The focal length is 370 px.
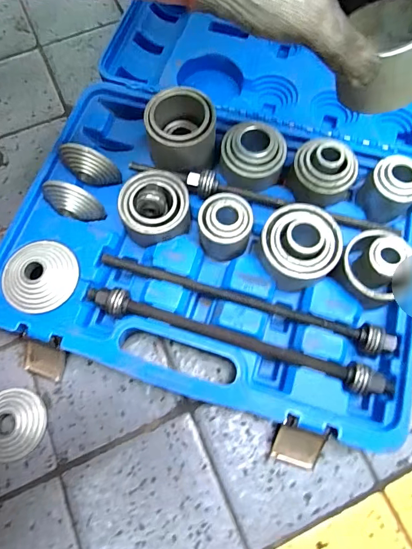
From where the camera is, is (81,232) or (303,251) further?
(81,232)

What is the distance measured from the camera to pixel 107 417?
42.7cm

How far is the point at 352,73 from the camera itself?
0.27 m

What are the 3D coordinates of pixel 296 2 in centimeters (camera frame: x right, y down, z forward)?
(6.2, -18.8, 25.1)

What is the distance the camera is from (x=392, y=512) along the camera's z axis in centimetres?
40.1

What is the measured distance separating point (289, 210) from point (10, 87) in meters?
0.49

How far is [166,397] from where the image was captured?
17.07 inches

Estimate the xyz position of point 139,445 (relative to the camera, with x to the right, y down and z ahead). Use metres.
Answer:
(-0.074, 0.189, 0.420)

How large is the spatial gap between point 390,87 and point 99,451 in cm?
44.8

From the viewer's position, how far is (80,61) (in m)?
0.60

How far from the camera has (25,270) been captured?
423 millimetres

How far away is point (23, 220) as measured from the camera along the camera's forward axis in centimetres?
45.3

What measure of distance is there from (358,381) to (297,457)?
106 mm

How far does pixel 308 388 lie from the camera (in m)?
0.39

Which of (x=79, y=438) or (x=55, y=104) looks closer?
(x=79, y=438)

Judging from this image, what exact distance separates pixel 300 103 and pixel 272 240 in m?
0.25

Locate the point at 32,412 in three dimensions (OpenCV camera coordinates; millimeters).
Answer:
(-195, 154, 421)

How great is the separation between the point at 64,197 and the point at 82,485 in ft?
1.05

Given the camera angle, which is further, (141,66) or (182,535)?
(141,66)

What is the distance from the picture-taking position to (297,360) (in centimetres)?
40.4

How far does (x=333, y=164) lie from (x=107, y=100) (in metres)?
0.32
